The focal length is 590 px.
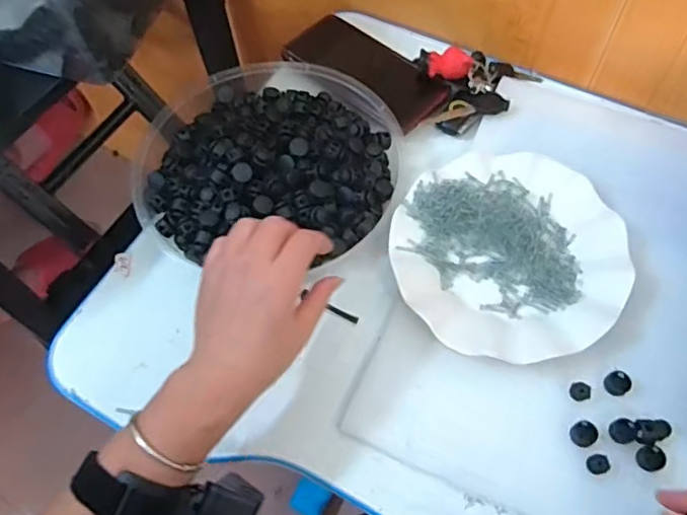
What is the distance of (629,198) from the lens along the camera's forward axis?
0.510 m

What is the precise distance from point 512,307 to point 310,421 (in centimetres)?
17.8

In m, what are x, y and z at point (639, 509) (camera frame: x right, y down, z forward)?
(0.201, 0.170, 0.400)

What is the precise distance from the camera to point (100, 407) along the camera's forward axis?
1.507 ft

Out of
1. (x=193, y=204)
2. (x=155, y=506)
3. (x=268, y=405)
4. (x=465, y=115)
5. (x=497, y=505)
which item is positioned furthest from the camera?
(x=465, y=115)

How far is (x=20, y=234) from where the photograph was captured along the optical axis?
127.1cm

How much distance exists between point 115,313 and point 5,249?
0.936 metres

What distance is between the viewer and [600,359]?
0.437 meters

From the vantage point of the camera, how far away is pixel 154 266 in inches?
19.98

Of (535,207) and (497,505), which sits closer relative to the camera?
(497,505)

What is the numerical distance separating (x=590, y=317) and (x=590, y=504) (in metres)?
0.130

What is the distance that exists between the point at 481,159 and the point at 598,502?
28.0 centimetres

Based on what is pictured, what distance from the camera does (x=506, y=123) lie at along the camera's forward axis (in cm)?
55.8

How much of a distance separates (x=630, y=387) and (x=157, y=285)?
38.1 cm

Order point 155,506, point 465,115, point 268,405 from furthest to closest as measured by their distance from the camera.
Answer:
point 465,115 → point 268,405 → point 155,506

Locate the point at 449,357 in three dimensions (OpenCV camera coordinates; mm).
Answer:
(81, 76, 450)

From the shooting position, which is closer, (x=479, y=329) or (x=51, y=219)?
(x=479, y=329)

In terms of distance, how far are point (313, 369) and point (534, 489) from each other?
17.9 centimetres

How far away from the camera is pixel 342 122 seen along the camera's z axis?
21.58 inches

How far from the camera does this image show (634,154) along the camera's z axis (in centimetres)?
52.6

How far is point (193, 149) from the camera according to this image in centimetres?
52.4

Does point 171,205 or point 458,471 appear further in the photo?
point 171,205

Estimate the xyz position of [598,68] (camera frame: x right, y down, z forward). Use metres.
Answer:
(0.246, -0.182, 0.571)
